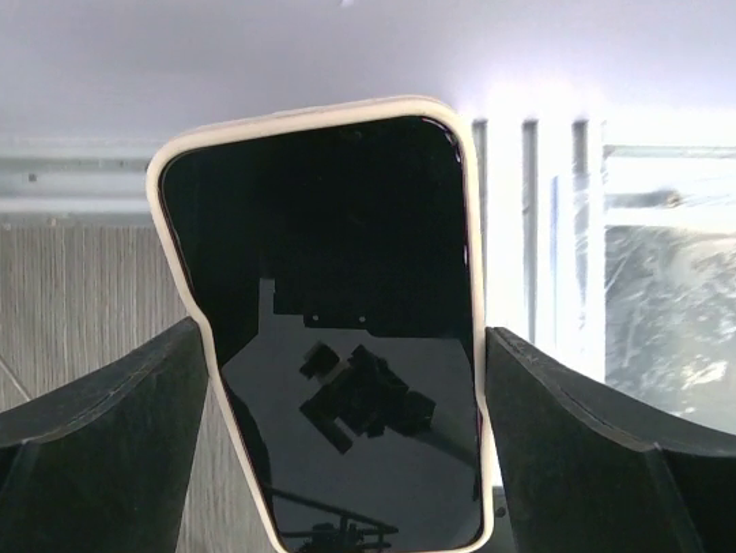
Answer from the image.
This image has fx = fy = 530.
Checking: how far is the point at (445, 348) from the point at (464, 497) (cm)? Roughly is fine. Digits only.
6
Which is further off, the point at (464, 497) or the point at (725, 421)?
point at (725, 421)
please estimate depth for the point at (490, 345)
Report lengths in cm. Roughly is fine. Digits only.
14
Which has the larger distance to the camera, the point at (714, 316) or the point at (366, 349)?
point at (714, 316)
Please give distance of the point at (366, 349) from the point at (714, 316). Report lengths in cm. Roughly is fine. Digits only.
28
